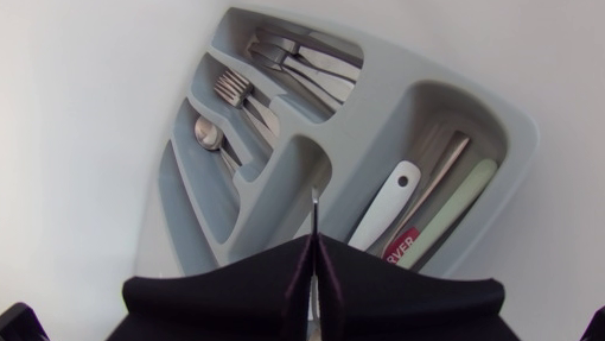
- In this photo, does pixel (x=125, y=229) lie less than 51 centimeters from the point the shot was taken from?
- nope
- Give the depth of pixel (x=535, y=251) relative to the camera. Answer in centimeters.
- Looks like 9.0 centimeters.
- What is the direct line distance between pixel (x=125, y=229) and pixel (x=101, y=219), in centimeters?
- I get 9.0 centimeters.
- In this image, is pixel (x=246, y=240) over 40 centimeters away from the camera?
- nope
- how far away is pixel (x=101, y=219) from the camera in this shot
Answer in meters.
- Roughly 0.637 meters.
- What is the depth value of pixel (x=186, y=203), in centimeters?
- I'd estimate 36.4 centimeters.
